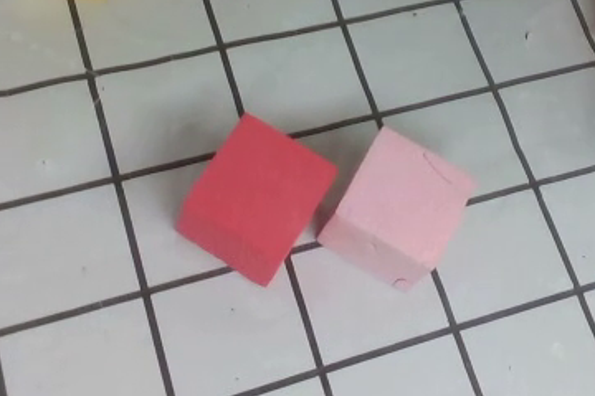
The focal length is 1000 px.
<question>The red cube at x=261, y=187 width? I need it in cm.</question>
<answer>Roughly 3.5 centimeters.</answer>
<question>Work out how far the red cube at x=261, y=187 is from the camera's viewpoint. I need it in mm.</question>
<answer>Roughly 310 millimeters.</answer>
